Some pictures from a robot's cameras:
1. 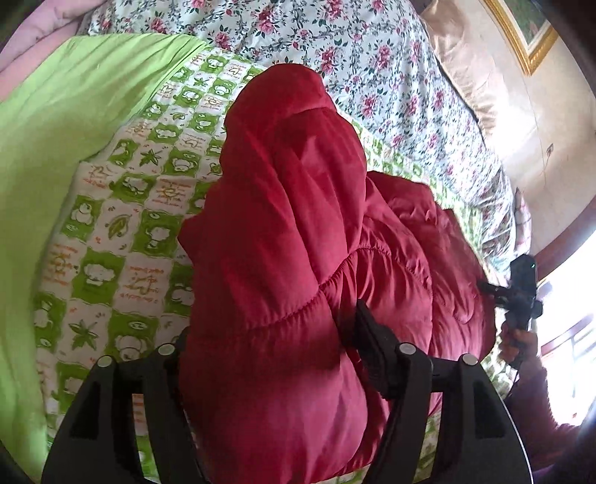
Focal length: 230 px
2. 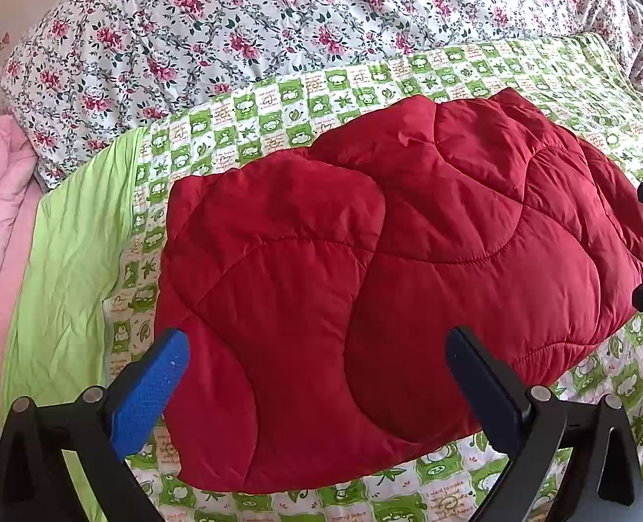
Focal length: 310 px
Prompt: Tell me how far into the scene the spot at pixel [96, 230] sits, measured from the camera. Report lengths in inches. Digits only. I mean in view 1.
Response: 5.8

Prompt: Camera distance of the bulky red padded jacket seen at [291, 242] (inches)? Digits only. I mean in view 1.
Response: 3.7

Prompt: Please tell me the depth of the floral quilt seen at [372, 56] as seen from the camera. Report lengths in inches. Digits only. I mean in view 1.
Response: 12.8

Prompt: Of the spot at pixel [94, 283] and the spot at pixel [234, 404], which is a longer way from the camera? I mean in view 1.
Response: spot at pixel [94, 283]

